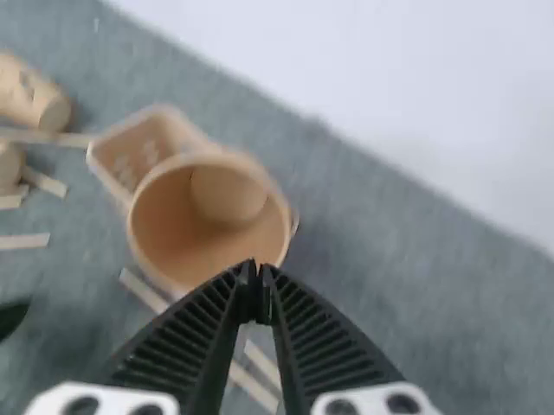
Input: Out of the point at (441,170) and the point at (471,21), which one is the farther away?
Output: It's the point at (441,170).
Input: which of the point at (271,65) and the point at (158,335) does the camera see from farther away
Output: The farther one is the point at (271,65).
Input: How far from the camera would you say the point at (265,21) is (mm)? No need to be exact.
Output: I'd estimate 467 mm.
